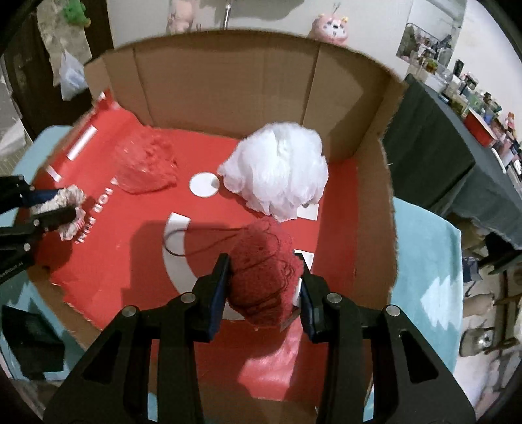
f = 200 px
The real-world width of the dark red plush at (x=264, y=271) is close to 36 mm.
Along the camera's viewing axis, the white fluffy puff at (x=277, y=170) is 148 mm out.
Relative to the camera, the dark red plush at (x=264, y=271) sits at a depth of 90 mm.
